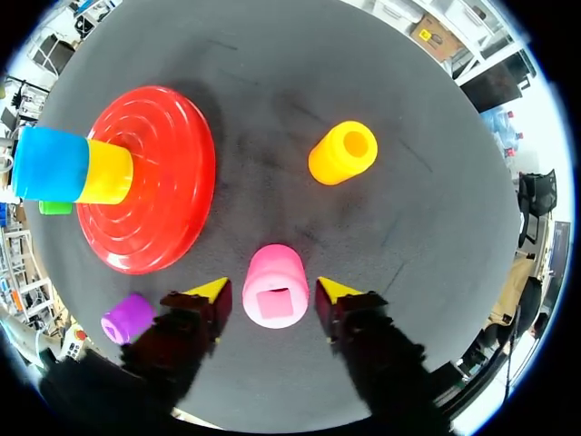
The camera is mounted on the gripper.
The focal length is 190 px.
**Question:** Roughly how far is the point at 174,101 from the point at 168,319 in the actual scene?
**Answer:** roughly 14.8 centimetres

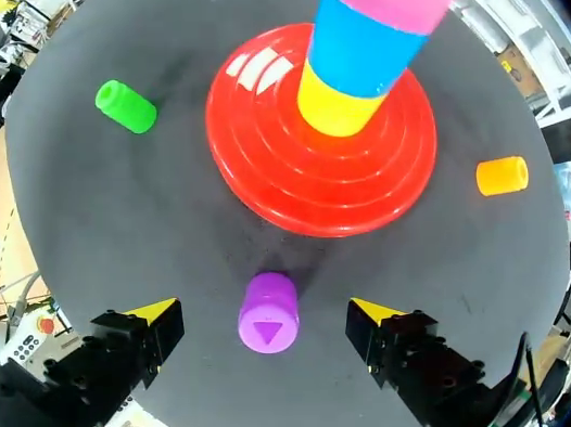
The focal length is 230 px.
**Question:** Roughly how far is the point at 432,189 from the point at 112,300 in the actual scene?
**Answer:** roughly 29.3 centimetres

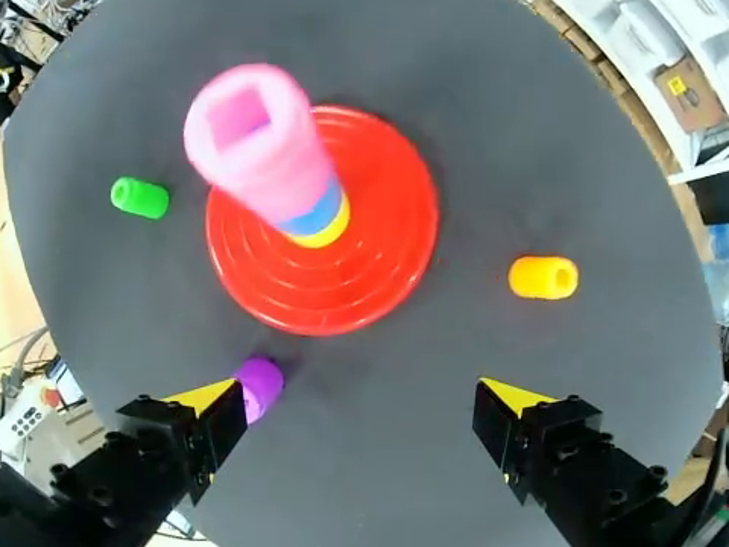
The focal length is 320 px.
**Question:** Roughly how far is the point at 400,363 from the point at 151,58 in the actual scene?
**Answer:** roughly 40.6 centimetres

